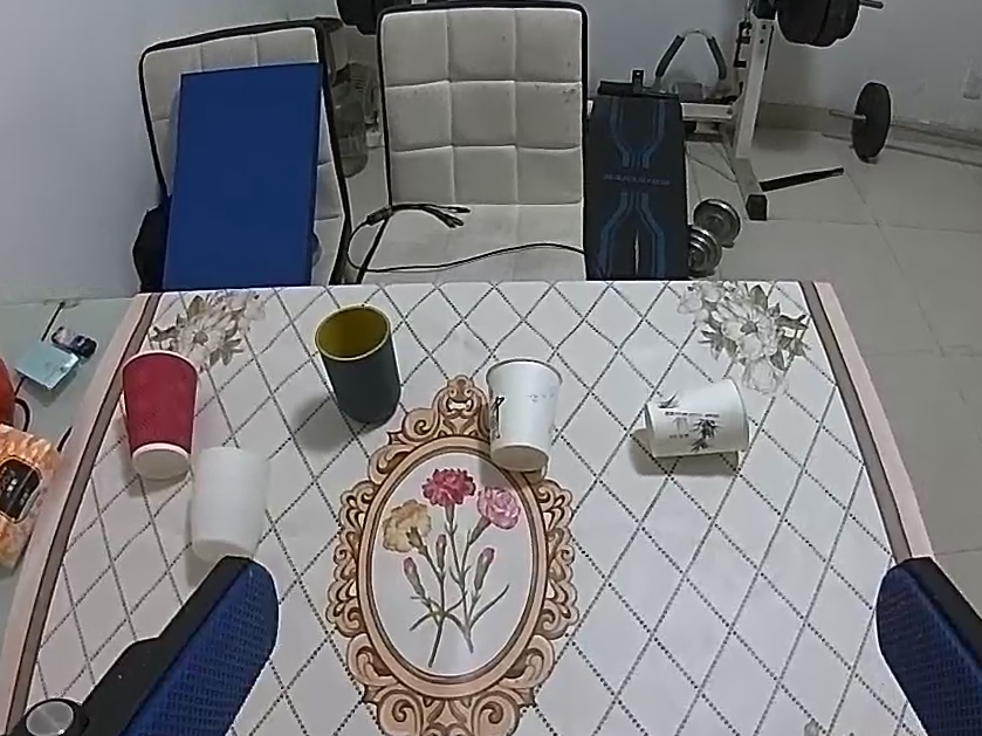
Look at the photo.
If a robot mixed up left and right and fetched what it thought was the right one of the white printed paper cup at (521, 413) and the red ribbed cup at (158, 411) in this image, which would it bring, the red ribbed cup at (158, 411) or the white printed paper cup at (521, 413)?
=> the red ribbed cup
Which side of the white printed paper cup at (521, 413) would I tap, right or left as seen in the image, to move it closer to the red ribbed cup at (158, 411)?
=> right
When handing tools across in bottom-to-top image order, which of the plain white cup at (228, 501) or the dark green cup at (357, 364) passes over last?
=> the dark green cup
